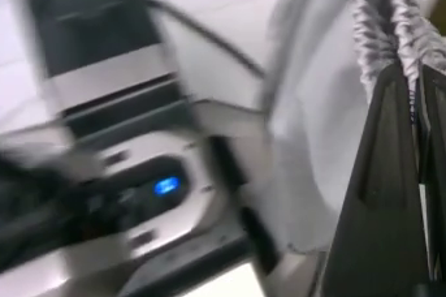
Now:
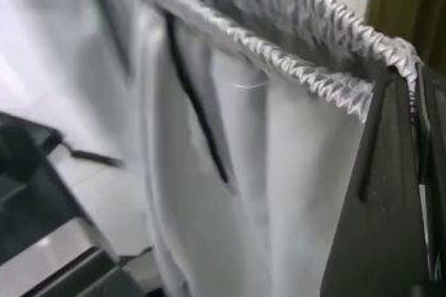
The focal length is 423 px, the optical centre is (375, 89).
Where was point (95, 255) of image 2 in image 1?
[168, 84]
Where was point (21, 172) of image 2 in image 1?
out of view
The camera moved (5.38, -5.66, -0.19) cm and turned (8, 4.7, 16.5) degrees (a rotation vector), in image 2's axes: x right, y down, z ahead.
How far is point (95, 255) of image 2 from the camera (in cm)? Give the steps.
In image 1: (168, 84)
Lens distortion: too large to triangulate
Estimated depth ≈ 51.2 cm
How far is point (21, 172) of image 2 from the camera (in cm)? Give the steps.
In image 1: out of view, so can't triangulate
Estimated depth ≈ 54.4 cm
